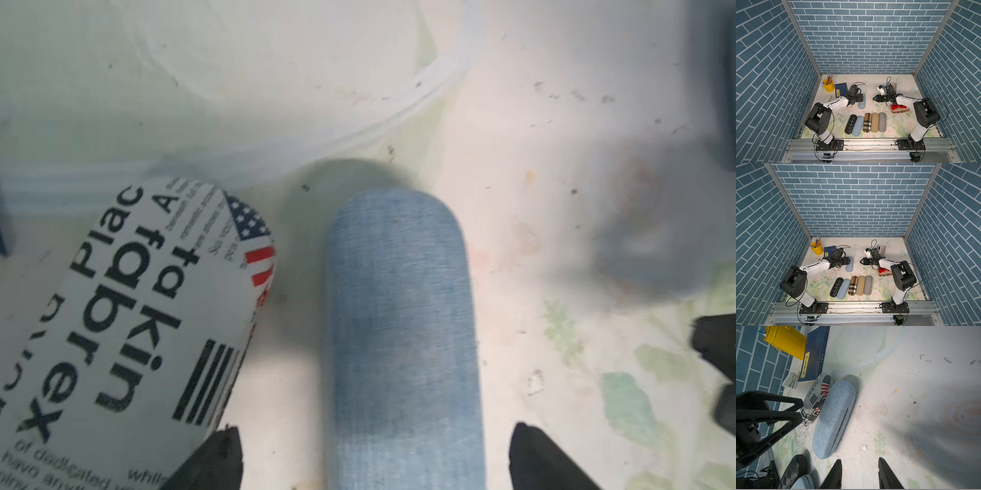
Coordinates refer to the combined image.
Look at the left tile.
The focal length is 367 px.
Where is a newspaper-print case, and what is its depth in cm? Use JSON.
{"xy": [118, 328], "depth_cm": 10.9}
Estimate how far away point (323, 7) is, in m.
0.184
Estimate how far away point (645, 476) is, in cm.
20.9
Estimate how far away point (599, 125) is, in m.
0.233
